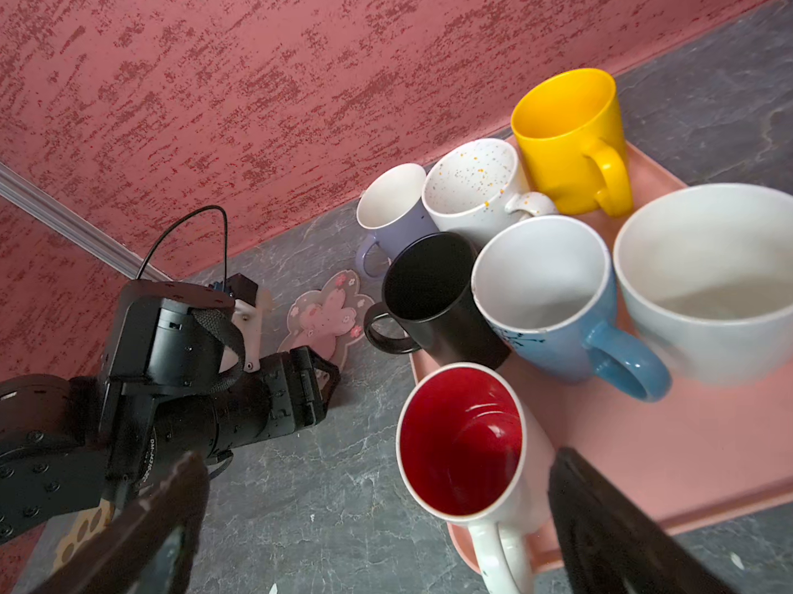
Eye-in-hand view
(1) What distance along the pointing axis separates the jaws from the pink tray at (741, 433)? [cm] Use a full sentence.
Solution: To be level with the pink tray at (741, 433), the gripper must still advance 8.8 cm.
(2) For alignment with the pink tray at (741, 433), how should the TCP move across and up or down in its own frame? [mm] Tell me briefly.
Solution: Go 215 mm to the right and 94 mm down.
